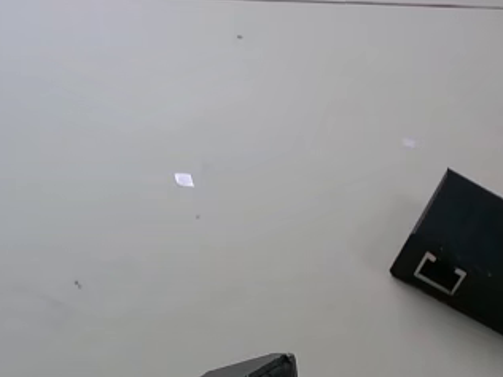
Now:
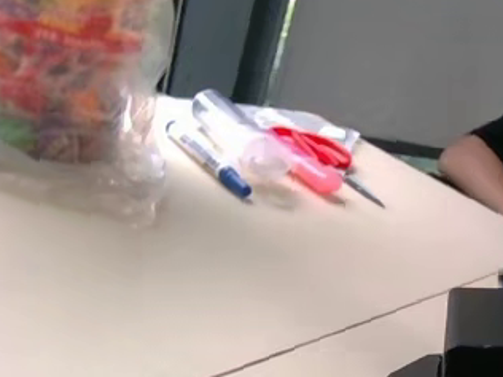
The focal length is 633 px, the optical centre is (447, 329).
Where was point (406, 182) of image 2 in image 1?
out of view
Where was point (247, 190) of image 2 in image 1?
out of view
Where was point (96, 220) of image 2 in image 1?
out of view
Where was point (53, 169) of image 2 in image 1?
out of view
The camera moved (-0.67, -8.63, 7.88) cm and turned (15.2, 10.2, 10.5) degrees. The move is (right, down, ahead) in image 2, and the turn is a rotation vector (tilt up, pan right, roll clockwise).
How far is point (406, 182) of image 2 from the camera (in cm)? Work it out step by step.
Match in image 1: out of view, so can't triangulate
Depth ≈ 73.3 cm
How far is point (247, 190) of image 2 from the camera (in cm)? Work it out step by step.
Match in image 1: out of view, so can't triangulate
Depth ≈ 51.1 cm
